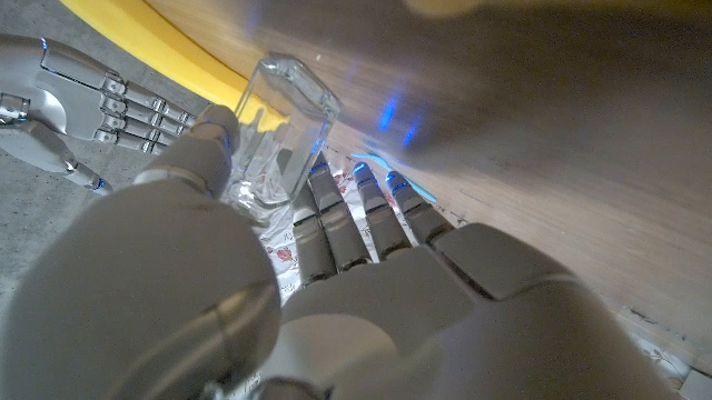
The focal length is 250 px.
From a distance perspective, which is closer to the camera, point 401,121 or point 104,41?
point 401,121

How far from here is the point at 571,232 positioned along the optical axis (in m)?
0.127

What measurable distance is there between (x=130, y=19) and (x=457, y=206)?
27.5 cm

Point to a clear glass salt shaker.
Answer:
(287,127)

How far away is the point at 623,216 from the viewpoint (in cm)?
8.4

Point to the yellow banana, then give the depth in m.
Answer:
[167, 50], 0.185 m

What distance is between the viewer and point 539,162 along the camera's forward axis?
0.272 feet

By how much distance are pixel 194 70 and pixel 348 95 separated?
0.515ft

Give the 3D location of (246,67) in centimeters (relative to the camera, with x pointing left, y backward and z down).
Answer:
(7.9, -18.9, -9.7)

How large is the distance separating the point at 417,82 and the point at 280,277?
0.660m

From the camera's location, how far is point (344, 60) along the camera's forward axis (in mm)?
94

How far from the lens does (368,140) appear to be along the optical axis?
0.190 metres

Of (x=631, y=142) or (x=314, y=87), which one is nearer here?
(x=631, y=142)

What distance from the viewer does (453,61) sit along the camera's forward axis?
6.2 centimetres

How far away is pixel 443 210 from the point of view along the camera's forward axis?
1.013 feet

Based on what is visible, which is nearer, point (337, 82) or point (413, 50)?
point (413, 50)

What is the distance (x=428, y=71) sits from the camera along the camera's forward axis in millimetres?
71

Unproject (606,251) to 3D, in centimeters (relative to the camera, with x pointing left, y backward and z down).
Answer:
(-12.9, -12.5, 2.1)

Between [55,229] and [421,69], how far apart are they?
1036 millimetres
